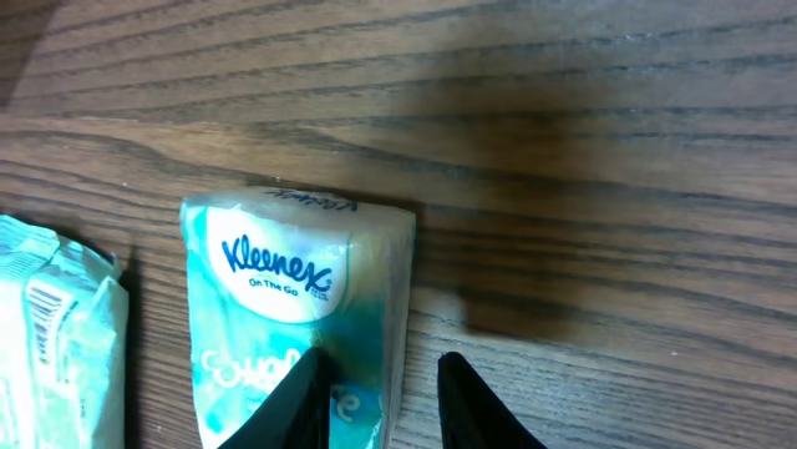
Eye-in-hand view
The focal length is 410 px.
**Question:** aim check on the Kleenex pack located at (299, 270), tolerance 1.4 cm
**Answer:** No

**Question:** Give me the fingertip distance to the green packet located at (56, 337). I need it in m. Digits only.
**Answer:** 0.109

